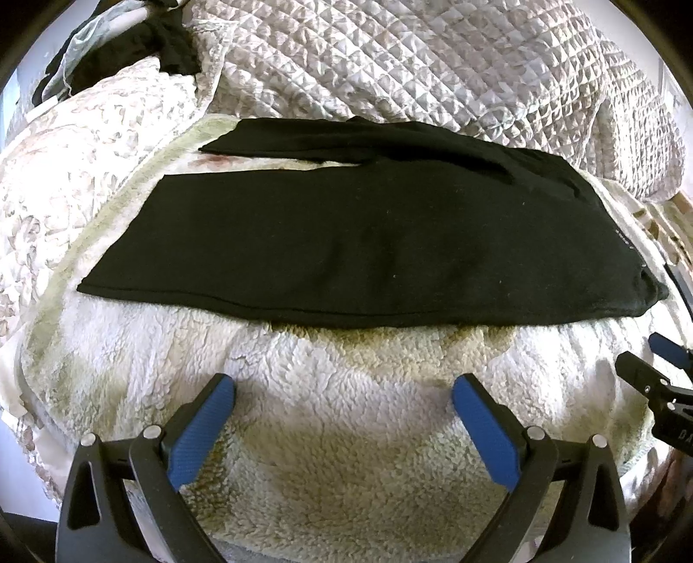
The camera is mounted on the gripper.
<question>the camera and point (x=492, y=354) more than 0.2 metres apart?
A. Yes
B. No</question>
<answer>B.</answer>
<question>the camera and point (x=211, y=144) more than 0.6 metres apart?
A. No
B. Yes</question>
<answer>A.</answer>
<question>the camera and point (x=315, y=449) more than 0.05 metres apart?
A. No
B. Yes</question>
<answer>B.</answer>
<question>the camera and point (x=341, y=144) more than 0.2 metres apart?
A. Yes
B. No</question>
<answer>A.</answer>
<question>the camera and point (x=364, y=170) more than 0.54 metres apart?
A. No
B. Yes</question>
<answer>A.</answer>
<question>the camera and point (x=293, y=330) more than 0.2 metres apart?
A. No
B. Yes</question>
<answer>A.</answer>
